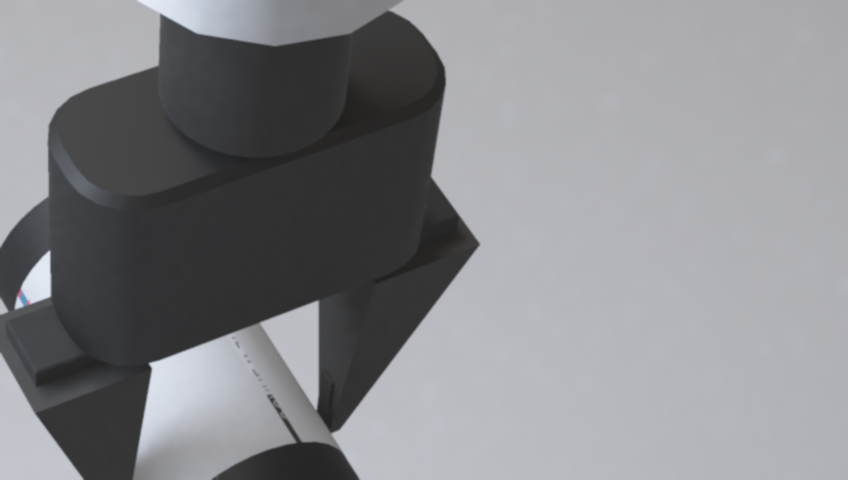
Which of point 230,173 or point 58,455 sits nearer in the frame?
point 230,173

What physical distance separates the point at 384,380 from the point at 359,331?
540 millimetres

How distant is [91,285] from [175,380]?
0.097m

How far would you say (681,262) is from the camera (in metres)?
1.253

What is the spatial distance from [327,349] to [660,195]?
0.685 metres

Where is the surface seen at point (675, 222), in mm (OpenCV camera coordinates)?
(132, -9, 1287)

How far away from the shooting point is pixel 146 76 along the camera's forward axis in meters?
0.547

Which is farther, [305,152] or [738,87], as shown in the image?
[738,87]

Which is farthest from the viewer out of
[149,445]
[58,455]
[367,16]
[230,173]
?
[58,455]

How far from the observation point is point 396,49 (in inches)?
22.07

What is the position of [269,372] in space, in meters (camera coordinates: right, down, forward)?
(-0.041, 0.035, 0.650)

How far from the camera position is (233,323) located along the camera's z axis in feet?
1.880

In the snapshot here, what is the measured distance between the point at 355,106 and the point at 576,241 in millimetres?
729

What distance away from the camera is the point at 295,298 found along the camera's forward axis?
57.9 cm

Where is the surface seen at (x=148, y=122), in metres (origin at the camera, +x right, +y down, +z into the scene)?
(-0.061, -0.026, 0.538)

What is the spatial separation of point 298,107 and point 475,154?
0.827 metres

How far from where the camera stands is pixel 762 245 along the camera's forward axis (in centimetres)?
126.9

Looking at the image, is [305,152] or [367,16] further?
[305,152]

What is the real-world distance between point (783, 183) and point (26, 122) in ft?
1.385

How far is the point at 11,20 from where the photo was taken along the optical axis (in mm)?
1483

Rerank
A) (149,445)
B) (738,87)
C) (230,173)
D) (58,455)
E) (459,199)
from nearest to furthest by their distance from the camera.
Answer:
1. (230,173)
2. (149,445)
3. (58,455)
4. (459,199)
5. (738,87)

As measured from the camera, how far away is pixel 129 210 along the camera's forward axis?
525 mm

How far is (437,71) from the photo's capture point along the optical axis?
0.558 metres
